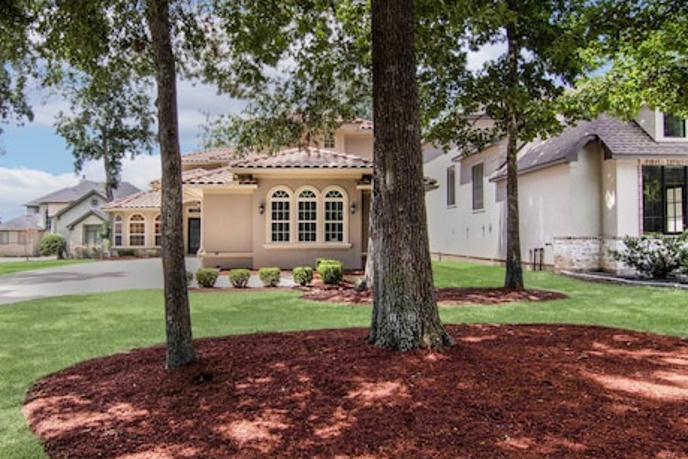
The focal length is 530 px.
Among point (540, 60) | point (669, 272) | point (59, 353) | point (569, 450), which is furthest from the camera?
point (669, 272)

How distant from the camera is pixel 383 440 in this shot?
12.2 feet

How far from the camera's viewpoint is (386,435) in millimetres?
3774

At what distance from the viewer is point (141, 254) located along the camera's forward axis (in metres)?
32.6

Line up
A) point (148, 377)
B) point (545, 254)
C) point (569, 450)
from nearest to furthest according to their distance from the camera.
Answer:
point (569, 450), point (148, 377), point (545, 254)

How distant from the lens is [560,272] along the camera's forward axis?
1791cm

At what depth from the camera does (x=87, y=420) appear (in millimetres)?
4397

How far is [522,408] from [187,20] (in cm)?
701

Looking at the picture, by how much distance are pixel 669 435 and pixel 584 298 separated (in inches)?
360

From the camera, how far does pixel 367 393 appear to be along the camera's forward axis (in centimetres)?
445

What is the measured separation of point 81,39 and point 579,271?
15.8m

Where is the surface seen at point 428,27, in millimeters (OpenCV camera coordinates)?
(1266, -3089, 8375)

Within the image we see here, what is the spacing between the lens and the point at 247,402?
453 cm

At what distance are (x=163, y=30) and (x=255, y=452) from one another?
443cm

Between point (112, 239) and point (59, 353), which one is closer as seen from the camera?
point (59, 353)

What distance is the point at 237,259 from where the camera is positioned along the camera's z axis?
62.9ft

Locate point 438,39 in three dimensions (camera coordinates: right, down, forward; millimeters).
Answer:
(1513, -3083, 8903)

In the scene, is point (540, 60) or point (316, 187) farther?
point (316, 187)

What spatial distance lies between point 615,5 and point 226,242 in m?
14.0

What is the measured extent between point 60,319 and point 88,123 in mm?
29843

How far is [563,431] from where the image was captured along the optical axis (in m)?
3.79

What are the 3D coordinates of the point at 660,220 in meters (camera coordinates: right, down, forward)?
(9.69, -0.27, 17.58)

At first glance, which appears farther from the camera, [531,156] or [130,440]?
[531,156]
